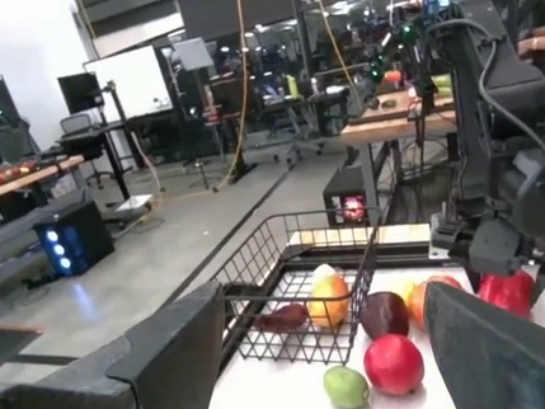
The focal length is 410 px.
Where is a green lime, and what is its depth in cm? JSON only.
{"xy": [346, 381], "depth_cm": 47.5}
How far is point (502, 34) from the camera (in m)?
0.486
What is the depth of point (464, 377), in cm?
8.7
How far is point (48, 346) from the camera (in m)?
2.299
